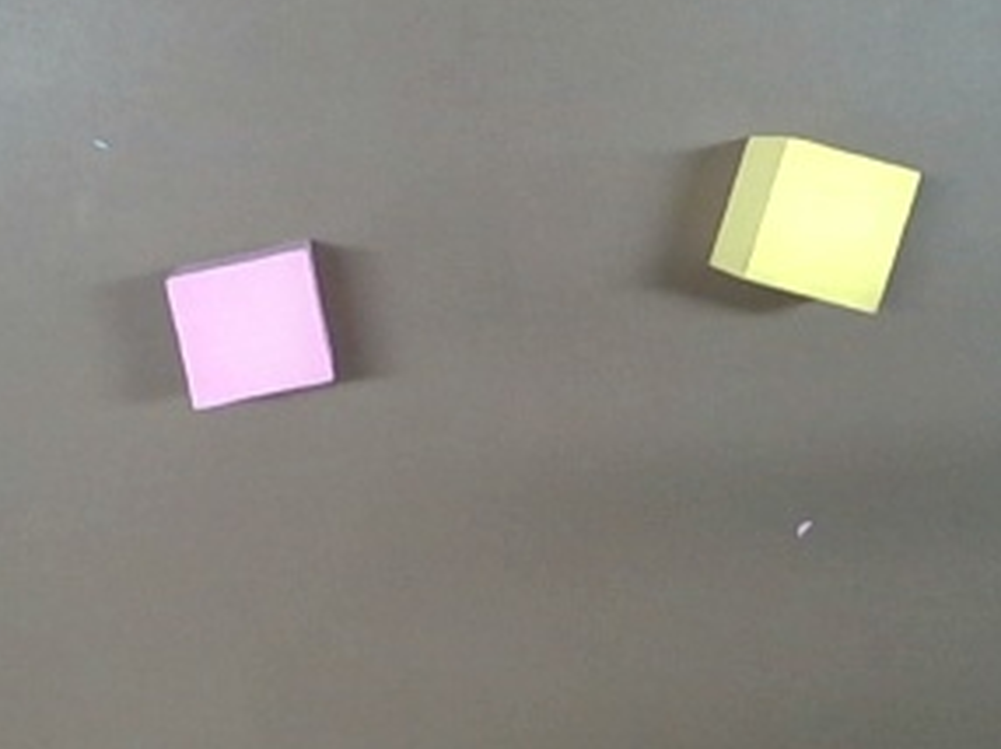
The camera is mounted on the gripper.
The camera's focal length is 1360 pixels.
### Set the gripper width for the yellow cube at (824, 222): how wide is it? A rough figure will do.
3 inches

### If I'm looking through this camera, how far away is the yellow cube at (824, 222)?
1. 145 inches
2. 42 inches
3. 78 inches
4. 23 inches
4

